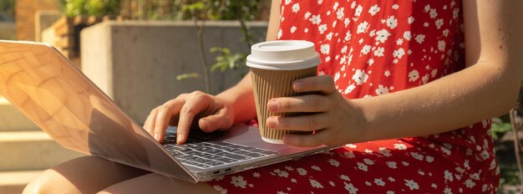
[request] Tell me if the paper coffee cup would slide into a 0.58 ft opening without touching the sides.
[reply] Yes
[request] Which thing is bigger actually, the paper coffee cup or the white plastic lid?
[reply] The paper coffee cup
